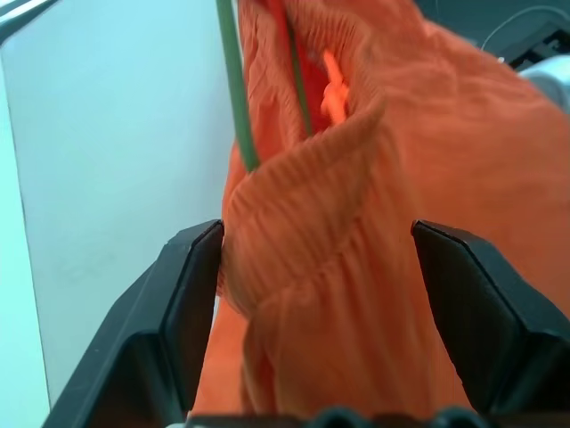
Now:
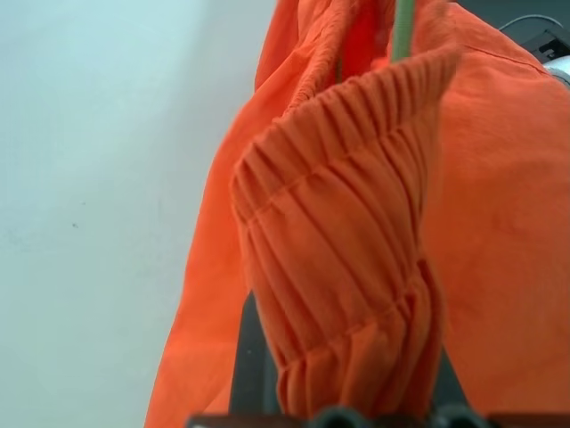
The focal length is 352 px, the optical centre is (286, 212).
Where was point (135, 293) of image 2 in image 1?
hidden
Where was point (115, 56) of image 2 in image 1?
[145, 102]
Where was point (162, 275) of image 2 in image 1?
hidden
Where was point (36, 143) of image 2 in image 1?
[82, 187]
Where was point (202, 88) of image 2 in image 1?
[227, 126]
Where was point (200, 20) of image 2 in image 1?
[219, 62]
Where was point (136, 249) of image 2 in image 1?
hidden
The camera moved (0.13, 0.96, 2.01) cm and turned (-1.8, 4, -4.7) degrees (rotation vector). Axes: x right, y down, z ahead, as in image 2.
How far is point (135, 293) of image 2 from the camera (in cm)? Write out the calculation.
Match in image 1: hidden, so can't triangulate
Depth ~ 23.7 cm
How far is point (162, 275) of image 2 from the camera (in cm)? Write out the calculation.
Match in image 1: hidden, so can't triangulate
Depth ~ 23.6 cm
